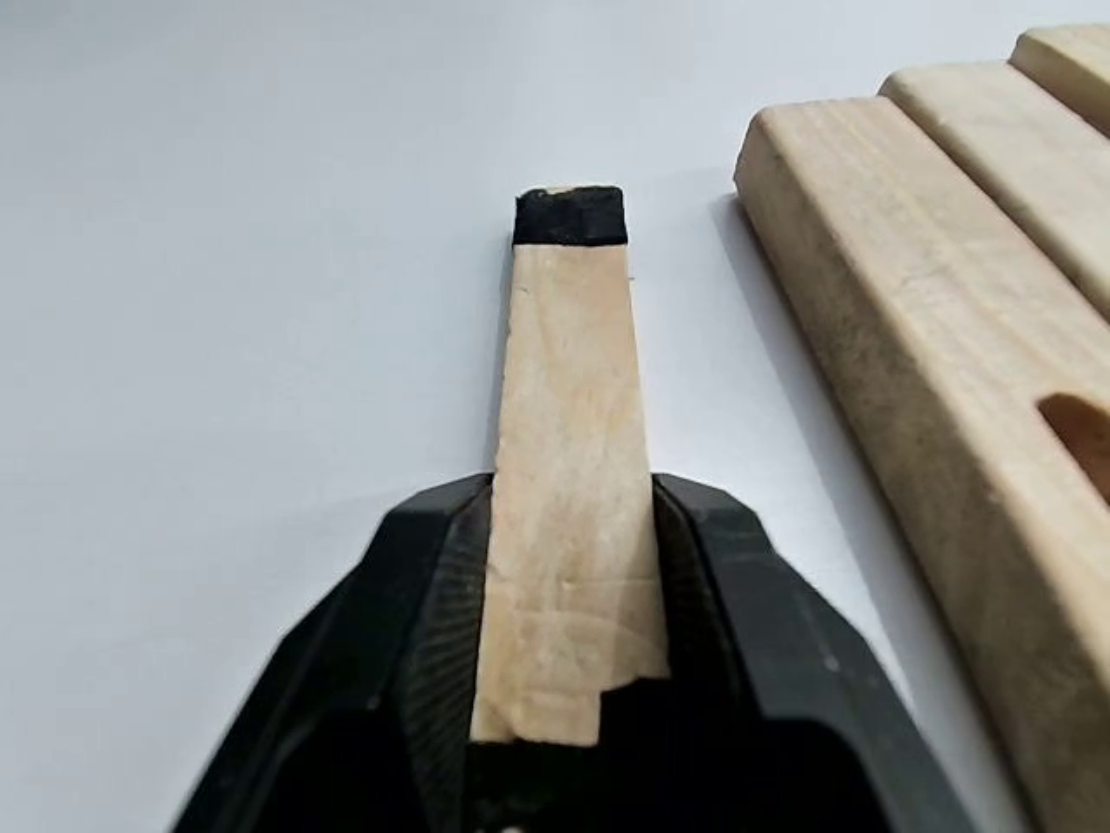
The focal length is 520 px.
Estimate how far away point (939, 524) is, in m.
0.088
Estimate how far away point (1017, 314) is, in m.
0.095
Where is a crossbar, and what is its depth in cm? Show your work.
Position in the image: (573, 419)
Edge pixels: (495, 460), (649, 473)
Apparent size = sqrt((649 - 495)^2 + (473 - 460)^2) = 155 px
Physical size ≈ 2.8 cm
Distance = focal length * physical size / apparent size = 520 * 2.8 / 155 = 9.4 cm
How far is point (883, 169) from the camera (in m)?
0.122
